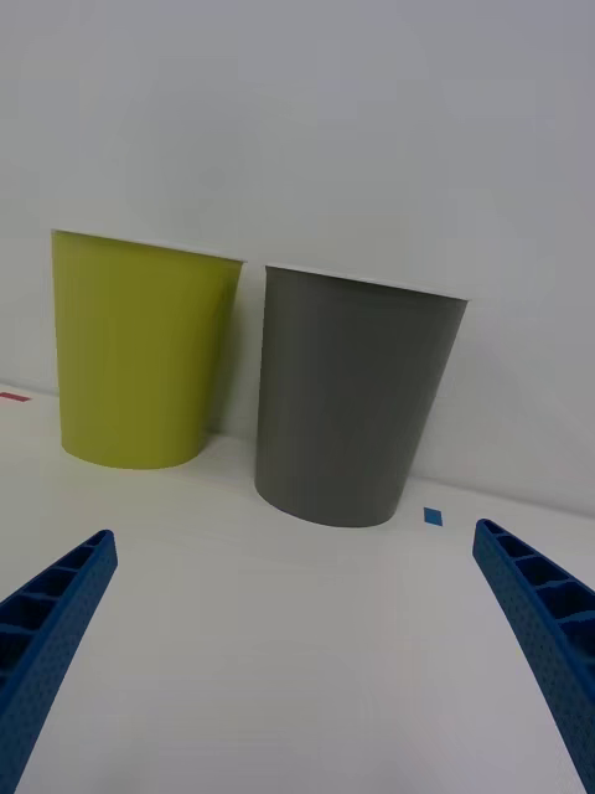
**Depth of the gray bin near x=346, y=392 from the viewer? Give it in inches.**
~16.6 inches

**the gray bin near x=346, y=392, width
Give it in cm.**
~16.0 centimeters

